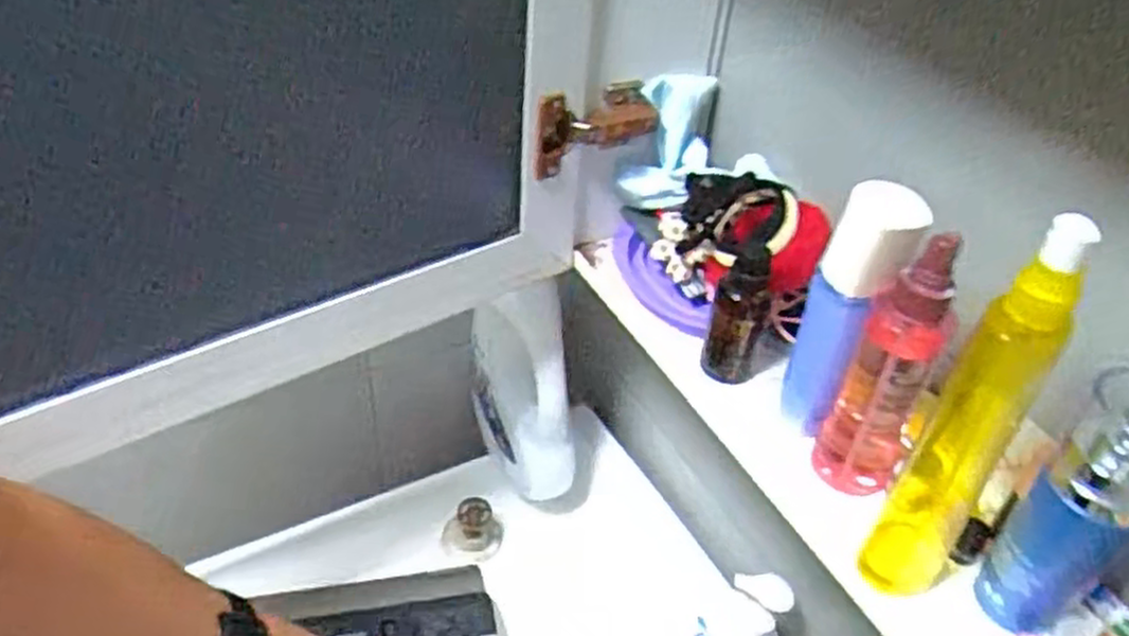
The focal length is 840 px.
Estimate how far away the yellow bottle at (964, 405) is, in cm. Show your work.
Endpoints: (1086, 215), (884, 592)
Real size ≈ 19.8 cm
Size in pixels = √((1086 - 884)² + (592 - 215)²) = 428 px
Distance = focal length · real size / size in pixels = 840 · 19.8 / 428 = 38.9 cm
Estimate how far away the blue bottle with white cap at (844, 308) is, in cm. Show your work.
Endpoints: (903, 185), (782, 414)
Real size ≈ 14.5 cm
Size in pixels = √((903 - 782)² + (414 - 185)²) = 259 px
Distance = focal length · real size / size in pixels = 840 · 14.5 / 259 = 47.0 cm
